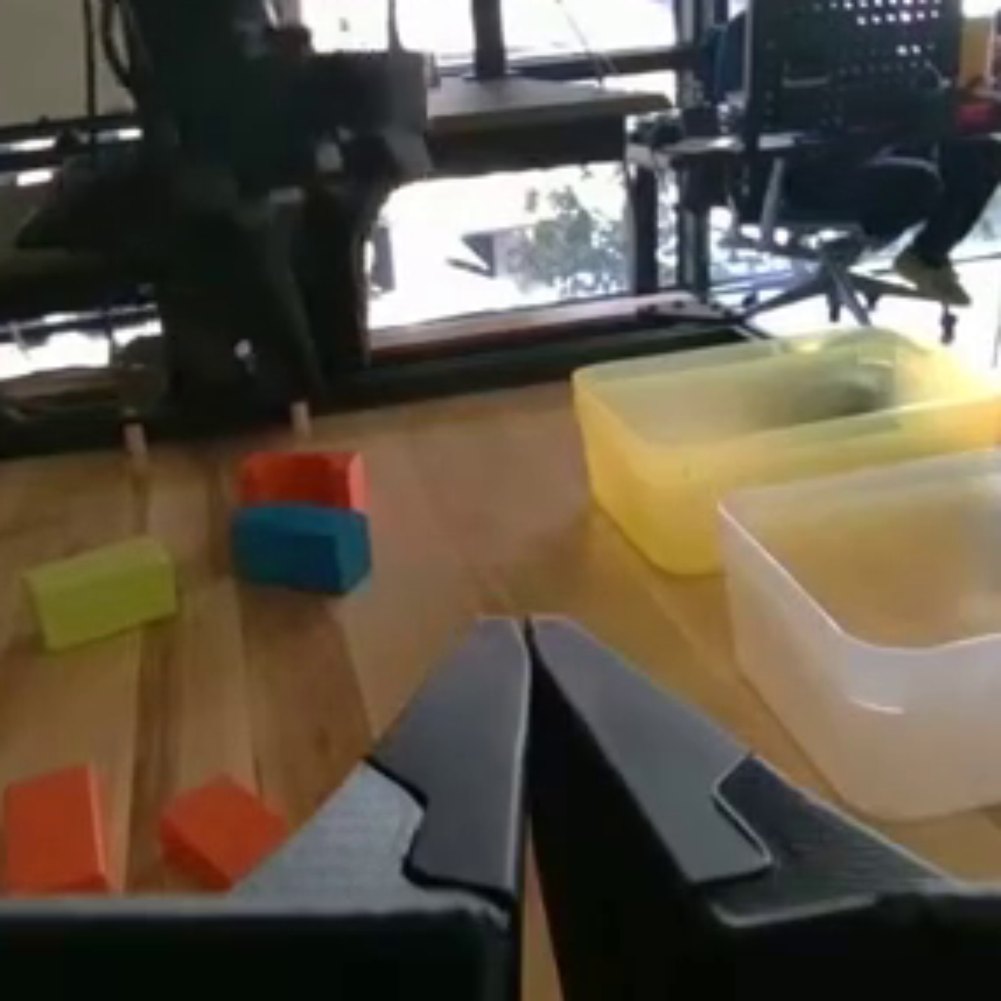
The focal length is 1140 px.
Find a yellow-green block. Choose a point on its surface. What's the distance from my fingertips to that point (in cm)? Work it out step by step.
Where the fingertips would meet: pixel (530, 662), depth ≈ 10.9 cm
Yellow-green block: pixel (99, 593), depth ≈ 50.3 cm
Forward = object depth − fingertip depth = 50.3 − 10.9 = 39.4 cm
Right of the fingertips ≈ -15.3 cm
Down from the fingertips ≈ 3.6 cm
Straight-line distance = √(forward² + right² + down²) = √(39.4² + (-15.3)² + 3.6²) = 42.4 cm
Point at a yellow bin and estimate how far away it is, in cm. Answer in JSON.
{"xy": [715, 397], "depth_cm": 59.9}
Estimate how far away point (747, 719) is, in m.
0.41
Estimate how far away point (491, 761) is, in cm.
7.4
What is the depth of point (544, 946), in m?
0.32
